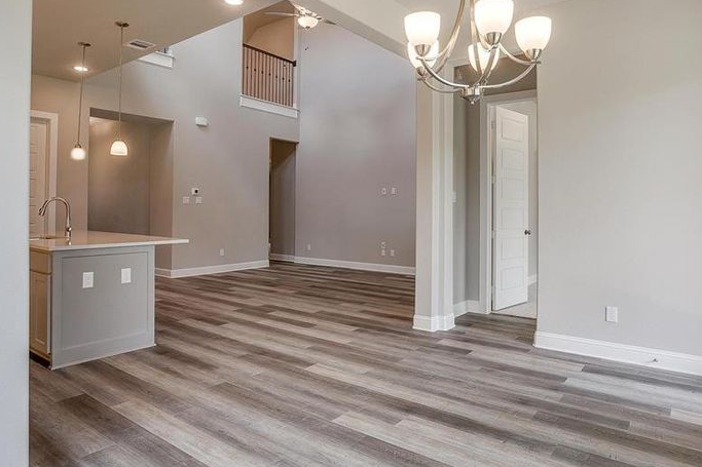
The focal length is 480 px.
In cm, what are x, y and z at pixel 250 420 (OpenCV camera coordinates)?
(-55, 102, 267)

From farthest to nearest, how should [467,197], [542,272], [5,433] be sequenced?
[467,197] → [542,272] → [5,433]

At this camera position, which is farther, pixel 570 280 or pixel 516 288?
pixel 516 288

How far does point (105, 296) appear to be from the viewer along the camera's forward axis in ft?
12.4

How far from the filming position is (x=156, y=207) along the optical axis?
786cm

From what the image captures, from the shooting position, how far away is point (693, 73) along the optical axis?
3277 mm

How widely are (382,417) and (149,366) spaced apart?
1852 millimetres

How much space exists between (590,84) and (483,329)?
2.38 m

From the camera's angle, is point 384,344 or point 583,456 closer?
point 583,456

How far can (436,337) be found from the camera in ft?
14.3

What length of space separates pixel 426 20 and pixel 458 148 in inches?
118

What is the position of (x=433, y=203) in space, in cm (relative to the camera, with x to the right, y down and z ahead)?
(79, -29, 456)

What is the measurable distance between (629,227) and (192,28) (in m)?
4.29

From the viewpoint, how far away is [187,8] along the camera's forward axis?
13.5ft

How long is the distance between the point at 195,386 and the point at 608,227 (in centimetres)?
323

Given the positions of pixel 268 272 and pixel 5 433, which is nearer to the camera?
pixel 5 433

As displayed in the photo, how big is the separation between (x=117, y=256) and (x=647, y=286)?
4077mm

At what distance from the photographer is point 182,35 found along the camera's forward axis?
4.85 meters

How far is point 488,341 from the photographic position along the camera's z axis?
423 centimetres

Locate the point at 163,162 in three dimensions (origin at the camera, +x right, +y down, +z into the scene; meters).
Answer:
(-3.04, -1.16, 7.69)

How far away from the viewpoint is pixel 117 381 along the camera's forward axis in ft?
10.7

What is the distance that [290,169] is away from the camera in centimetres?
995

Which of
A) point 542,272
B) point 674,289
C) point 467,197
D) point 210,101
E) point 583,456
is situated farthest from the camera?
point 210,101
